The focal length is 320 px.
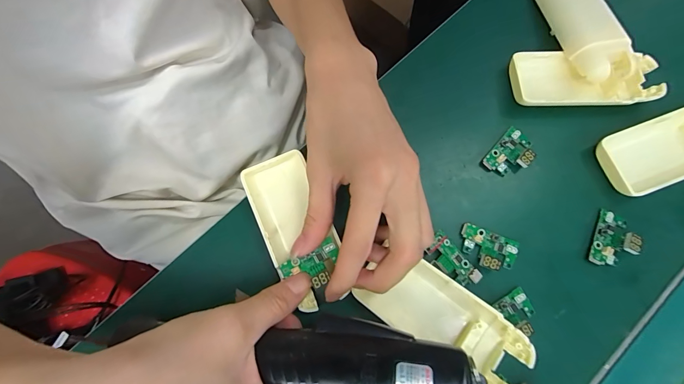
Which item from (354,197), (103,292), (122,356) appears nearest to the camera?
(122,356)

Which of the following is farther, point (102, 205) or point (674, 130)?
point (102, 205)

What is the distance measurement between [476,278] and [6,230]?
113.9cm

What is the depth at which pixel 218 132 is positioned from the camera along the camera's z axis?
322 millimetres

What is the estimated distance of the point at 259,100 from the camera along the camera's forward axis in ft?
1.141

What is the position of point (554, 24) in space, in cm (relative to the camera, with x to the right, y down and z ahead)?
(16.5, -13.1, 25.1)

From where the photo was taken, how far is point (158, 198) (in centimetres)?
33.2

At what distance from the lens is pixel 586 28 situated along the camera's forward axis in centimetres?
23.6

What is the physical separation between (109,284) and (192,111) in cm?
37.6

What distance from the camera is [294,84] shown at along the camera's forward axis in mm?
368

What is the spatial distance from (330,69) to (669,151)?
258 mm

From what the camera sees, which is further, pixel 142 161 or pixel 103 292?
pixel 103 292

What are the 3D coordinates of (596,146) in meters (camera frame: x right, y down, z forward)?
(0.185, -0.033, 0.234)

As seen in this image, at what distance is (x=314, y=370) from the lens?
154 millimetres

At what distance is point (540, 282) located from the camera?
0.225 m

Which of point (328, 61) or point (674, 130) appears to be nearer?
point (328, 61)

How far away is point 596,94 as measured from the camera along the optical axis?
0.820ft

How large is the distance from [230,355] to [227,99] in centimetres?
25.1

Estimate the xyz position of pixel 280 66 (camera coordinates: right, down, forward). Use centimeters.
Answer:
(-7.1, -14.5, 37.2)

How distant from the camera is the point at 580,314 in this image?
0.726 feet

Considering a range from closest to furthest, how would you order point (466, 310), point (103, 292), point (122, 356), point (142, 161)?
point (122, 356)
point (466, 310)
point (142, 161)
point (103, 292)

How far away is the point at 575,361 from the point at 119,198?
0.409m

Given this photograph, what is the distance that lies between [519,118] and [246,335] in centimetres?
23.8
